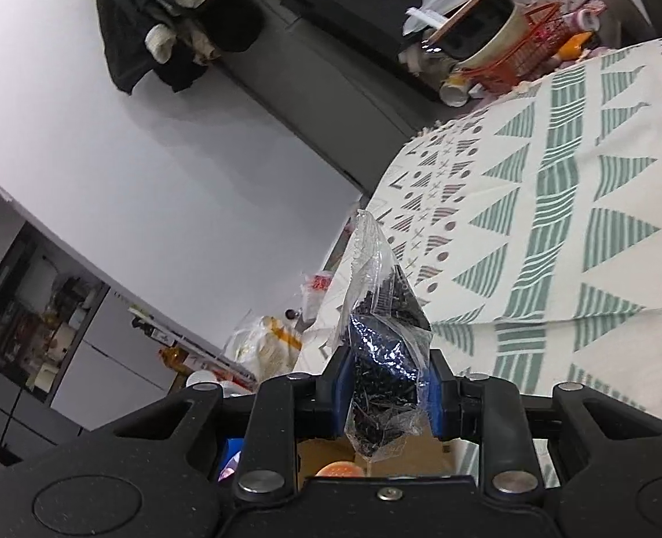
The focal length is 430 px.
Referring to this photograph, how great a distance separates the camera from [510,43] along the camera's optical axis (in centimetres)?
54.9

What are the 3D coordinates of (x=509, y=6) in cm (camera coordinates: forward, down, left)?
(53.0, -40.2, -26.1)

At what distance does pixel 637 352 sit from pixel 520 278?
0.513ft

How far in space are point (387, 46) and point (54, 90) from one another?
1.193 metres

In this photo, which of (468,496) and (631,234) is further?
(631,234)

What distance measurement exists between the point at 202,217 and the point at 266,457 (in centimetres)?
151.4

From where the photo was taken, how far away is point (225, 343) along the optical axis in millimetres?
1483

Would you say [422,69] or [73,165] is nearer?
[422,69]

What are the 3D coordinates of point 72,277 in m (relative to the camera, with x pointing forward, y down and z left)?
(2.448, 0.070, 1.690)

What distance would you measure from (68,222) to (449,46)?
1.257 metres

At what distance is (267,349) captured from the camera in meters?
1.368

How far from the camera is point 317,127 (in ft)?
5.380

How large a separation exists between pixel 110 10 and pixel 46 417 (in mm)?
2439

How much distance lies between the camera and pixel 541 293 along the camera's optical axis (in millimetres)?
344

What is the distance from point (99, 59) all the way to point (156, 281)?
2.751 feet

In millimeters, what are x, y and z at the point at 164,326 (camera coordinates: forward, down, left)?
(1605, 228, 659)

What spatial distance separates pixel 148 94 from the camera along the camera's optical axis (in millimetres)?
1400

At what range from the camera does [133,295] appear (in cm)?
136.2

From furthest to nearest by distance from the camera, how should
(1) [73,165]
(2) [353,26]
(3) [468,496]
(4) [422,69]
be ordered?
(1) [73,165] > (4) [422,69] > (2) [353,26] > (3) [468,496]

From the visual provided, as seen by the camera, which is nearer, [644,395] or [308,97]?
[644,395]

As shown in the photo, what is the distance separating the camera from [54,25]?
1161mm

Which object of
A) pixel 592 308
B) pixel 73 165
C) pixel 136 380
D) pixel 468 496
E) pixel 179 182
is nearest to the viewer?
pixel 468 496

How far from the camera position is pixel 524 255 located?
1.340ft
